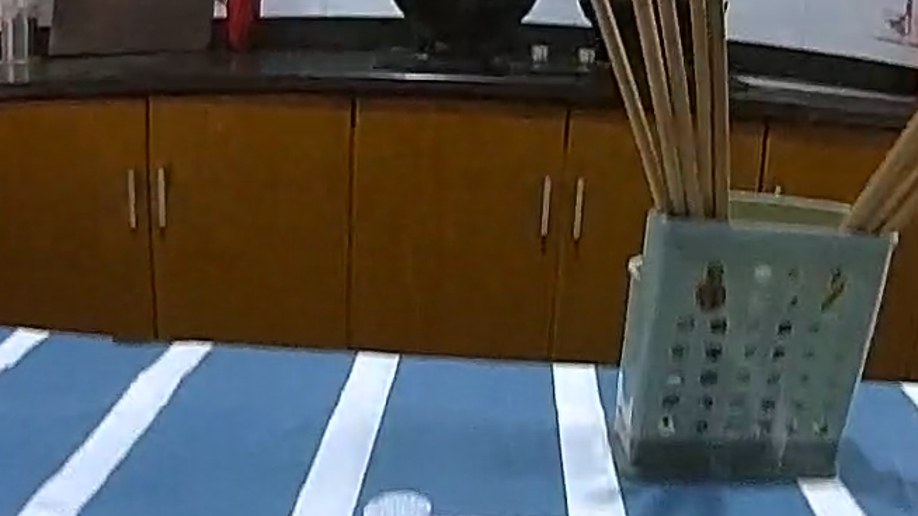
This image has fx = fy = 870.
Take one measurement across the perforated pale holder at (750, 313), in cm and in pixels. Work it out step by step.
Actual span ≈ 15.4 cm
Edges: (736, 478), (769, 197)
Span in the image = √((769 − 736)² + (478 − 197)²) = 283 px
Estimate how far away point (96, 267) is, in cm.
153.9
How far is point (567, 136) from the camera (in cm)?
150.6
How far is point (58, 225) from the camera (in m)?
1.51
